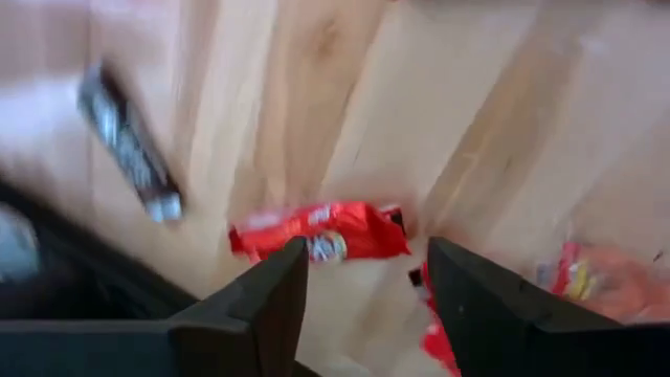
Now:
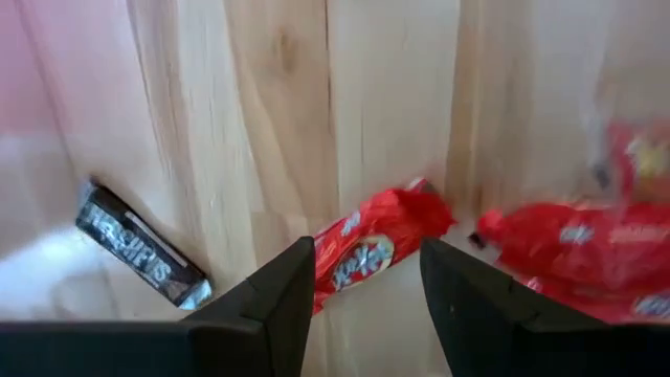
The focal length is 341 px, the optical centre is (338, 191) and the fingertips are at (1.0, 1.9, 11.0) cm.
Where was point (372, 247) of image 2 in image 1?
[328, 242]
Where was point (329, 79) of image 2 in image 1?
[355, 78]
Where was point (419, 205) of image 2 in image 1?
[382, 228]
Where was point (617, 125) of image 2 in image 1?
[572, 243]
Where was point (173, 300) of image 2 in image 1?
[143, 198]
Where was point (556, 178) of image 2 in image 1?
[509, 257]
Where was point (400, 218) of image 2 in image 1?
[362, 230]
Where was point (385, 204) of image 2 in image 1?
[354, 214]
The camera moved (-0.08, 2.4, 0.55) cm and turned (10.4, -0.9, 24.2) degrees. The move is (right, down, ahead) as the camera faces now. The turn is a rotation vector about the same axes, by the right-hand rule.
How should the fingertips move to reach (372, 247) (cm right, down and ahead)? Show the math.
Same point in image 1: (328, 242)
Lens distortion: small
Corrected for the turn = (328, 242) rotated by (-10.4, 0.9, -24.2) degrees = (369, 304)
Parallax in y = 304 − 247 = 57 px
Pixels from centre = 304 − 191 = 113 px
Depth = (focal length × move down − pixels from centre × move ahead) ÷ parallax = (341 × 2.4 − 113 × 0.55) ÷ 57 = (818.4 − 62.15) ÷ 57 = 756.25 ÷ 57 = 13.3 cm
Right of the camera = (x − centre x) × depth ÷ focal length = (372 − 338) × 13.3 ÷ 341 = 1.3 cm
Down from the camera = (y − centre y) × depth ÷ focal length = (247 − 191) × 13.3 ÷ 341 = 2.2 cm
From the fingertips = (right, down, depth) − fingertips = (1.3, 2.2, 13.3) − (1.0, 1.9, 11.0) = (0.3, 0.3, 2.3) cm
Between the fingers? no
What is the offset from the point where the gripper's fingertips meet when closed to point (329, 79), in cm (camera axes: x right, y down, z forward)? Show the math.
Same point in image 1: (355, 78)
Lens distortion: small
Corrected for the turn = (355, 78) rotated by (-10.4, 0.9, -24.2) degrees = (326, 143)
Parallax in y = 143 − 79 = 64 px
Pixels from centre = 143 − 191 = -48 px
Depth = (focal length × move down − pixels from centre × move ahead) ÷ parallax = (341 × 2.4 − (-48) × 0.55) ÷ 64 = (818.4 − (-26.4)) ÷ 64 = 844.8 ÷ 64 = 13.2 cm
Right of the camera = (x − centre x) × depth ÷ focal length = (329 − 338) × 13.2 ÷ 341 = -0.3 cm
Down from the camera = (y − centre y) × depth ÷ focal length = (79 − 191) × 13.2 ÷ 341 = -4.3 cm
From the fingertips = (right, down, depth) − fingertips = (-0.3, -4.3, 13.2) − (1.0, 1.9, 11.0) = (-1.3, -6.2, 2.2) cm
Between the fingers? no
